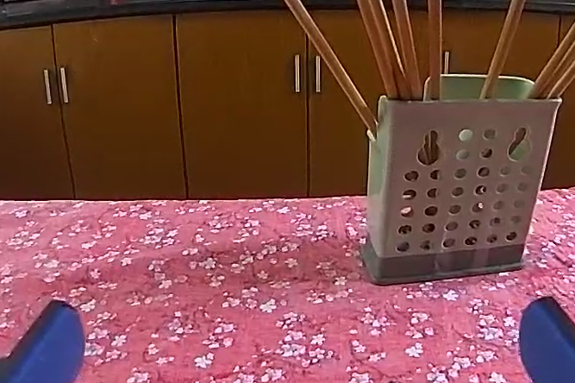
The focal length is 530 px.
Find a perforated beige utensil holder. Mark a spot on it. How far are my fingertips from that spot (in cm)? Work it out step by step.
Where the fingertips would meet: at (302, 297), depth ≈ 13.1 cm
Perforated beige utensil holder: at (458, 166), depth ≈ 35.3 cm
Ahead = object depth − fingertip depth = 35.3 − 13.1 = 22.2 cm
Right of the fingertips ≈ 10.6 cm
Down from the fingertips ≈ -2.9 cm
Total distance = √(ahead² + right² + down²) = √(22.2² + 10.6² + (-2.9)²) = 24.8 cm
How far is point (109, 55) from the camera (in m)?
1.450
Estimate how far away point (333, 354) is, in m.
0.310
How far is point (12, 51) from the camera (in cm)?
142.1
